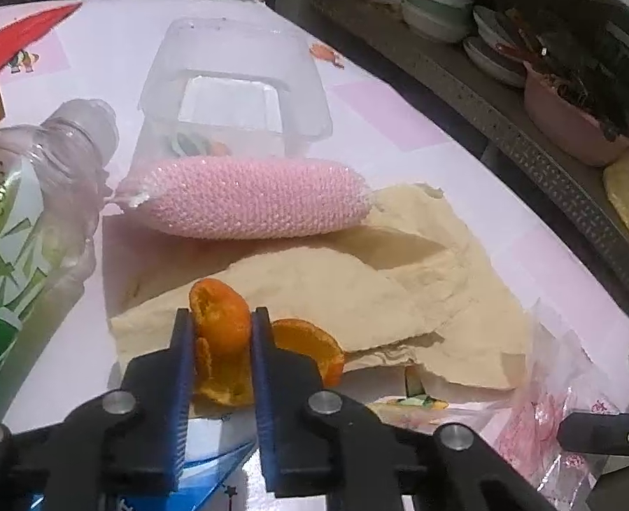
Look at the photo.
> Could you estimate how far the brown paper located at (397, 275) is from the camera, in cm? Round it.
Its depth is about 19 cm.
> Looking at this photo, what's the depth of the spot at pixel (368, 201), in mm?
Its depth is about 184 mm.
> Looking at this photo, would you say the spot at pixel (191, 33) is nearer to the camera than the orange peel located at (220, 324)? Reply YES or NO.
NO.
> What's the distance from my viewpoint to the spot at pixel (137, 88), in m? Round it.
That's 0.29 m.
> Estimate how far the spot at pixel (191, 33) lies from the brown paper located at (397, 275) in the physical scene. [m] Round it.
0.33 m
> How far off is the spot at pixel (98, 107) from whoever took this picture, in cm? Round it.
Depth: 19 cm.
